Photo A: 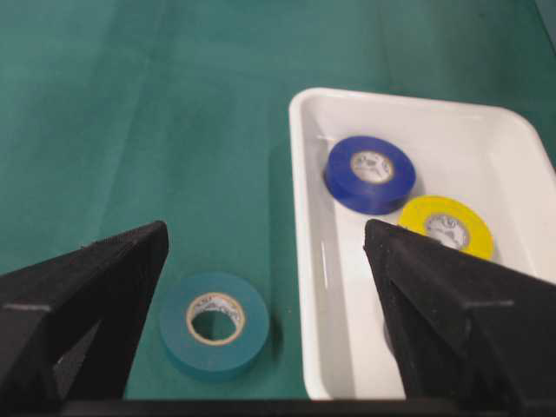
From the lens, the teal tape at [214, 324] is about 37.6 centimeters away.
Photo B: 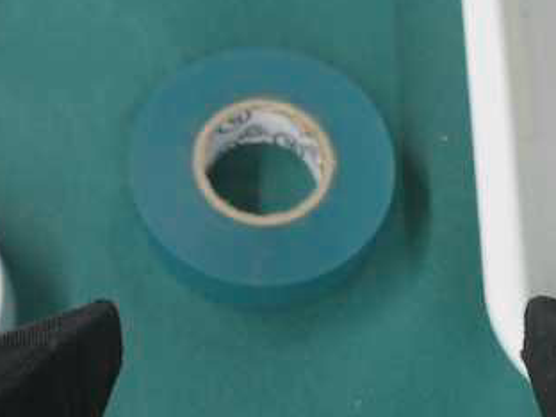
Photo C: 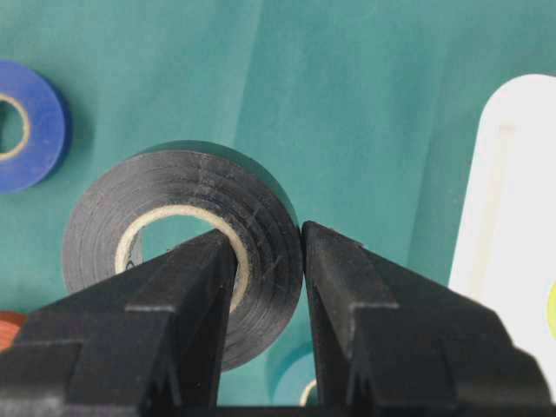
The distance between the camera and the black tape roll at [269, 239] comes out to 14.0 centimeters.
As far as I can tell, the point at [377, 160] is 34.1 centimeters from the camera.
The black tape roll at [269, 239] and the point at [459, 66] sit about 24.4 centimeters from each other.
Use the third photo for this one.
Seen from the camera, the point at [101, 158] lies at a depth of 32.3 centimeters.
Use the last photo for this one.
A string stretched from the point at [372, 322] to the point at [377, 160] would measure 26.6 centimeters.
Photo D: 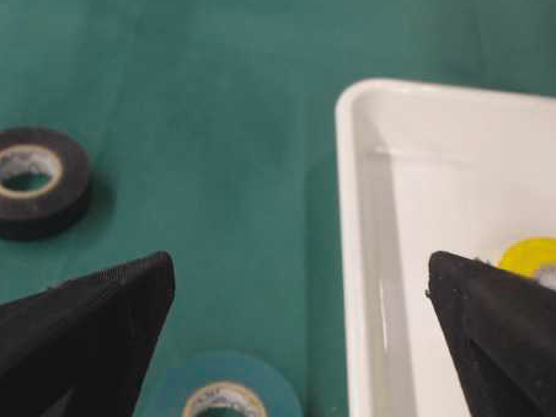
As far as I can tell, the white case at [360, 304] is 36.5 centimeters from the camera.
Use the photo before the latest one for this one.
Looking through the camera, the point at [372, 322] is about 8.3 centimeters away.
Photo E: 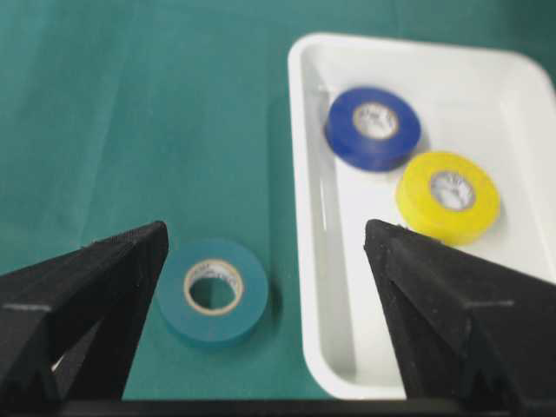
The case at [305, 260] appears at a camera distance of 34.2 centimeters.
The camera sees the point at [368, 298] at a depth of 38.1 centimeters.
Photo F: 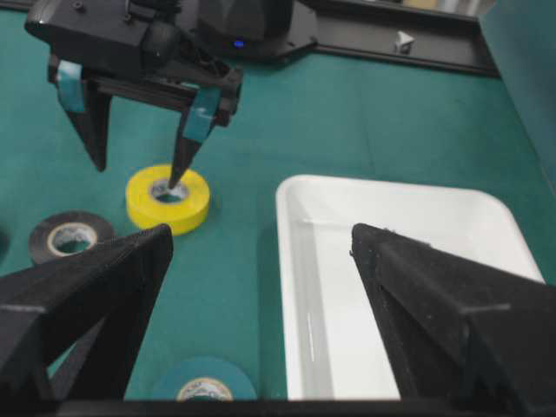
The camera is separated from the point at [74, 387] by 11.7 centimeters.
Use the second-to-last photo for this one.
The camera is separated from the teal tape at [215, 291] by 37.1 centimeters.
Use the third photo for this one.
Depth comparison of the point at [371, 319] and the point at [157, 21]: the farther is the point at [157, 21].
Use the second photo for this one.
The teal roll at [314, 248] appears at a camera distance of 29.7 centimeters.
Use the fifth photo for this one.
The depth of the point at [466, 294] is 9.4 centimeters.
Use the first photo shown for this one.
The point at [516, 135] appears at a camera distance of 49.7 centimeters.
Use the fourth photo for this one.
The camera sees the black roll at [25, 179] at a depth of 43.5 centimeters.
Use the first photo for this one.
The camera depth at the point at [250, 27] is 59.3 centimeters.
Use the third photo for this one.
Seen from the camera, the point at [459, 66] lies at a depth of 33.5 centimeters.
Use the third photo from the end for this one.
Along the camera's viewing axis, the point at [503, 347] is 11.2 centimeters out.
